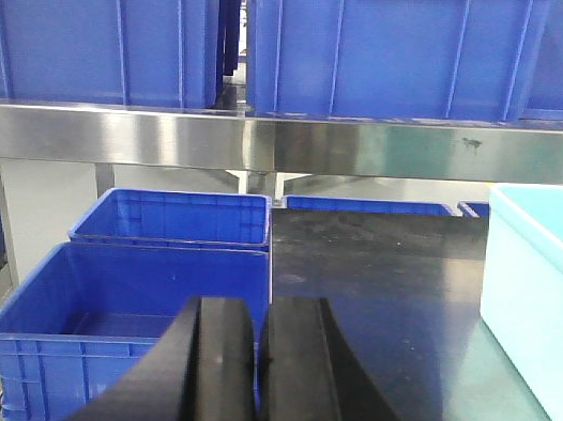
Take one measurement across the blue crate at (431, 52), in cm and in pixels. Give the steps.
True size ≈ 32.1 cm
Edge pixels: (249, 52), (536, 52)
Size in the image = 536 - 249 = 287 px
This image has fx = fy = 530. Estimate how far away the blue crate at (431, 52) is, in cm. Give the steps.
Depth = focal length × true size / size in the image = 530 × 32.1 / 287 = 59.3 cm
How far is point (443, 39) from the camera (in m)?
0.592
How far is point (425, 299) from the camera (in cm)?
45.2
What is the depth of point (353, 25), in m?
0.591
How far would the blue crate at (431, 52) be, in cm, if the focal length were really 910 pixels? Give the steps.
Depth = focal length × true size / size in the image = 910 × 32.1 / 287 = 101.8 cm
